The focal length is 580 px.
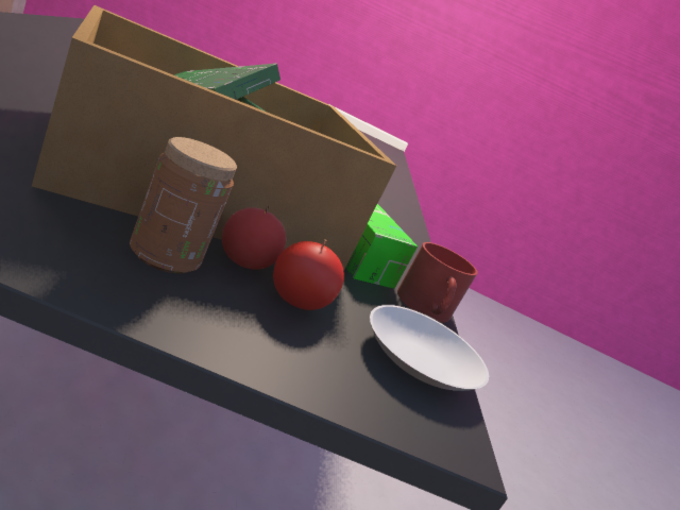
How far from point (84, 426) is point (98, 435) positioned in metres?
0.044

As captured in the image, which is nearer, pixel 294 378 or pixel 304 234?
pixel 294 378

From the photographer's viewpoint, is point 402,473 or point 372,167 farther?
point 372,167

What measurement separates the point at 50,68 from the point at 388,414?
3.063ft

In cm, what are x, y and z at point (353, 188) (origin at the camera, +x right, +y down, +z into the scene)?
(1.7, -8.7, 75.5)

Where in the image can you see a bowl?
(427, 349)

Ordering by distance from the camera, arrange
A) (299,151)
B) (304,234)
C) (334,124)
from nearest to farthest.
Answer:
(299,151) → (304,234) → (334,124)

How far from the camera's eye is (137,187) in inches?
26.56

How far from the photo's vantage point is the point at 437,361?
2.260ft

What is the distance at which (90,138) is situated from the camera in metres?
0.635

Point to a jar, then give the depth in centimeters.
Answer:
(183, 205), 57.0 centimeters

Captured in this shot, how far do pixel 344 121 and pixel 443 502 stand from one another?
1458 mm

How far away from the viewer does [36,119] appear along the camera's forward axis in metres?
0.822

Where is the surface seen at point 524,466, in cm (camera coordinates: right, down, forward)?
(73.7, 84.7, 230.9)

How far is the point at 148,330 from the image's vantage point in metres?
0.502

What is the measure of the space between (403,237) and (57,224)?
45.1 cm

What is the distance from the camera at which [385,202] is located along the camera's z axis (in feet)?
4.282

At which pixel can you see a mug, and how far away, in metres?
(437, 282), 0.790 metres

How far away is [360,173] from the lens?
74.8 centimetres

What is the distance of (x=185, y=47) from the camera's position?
2.898ft
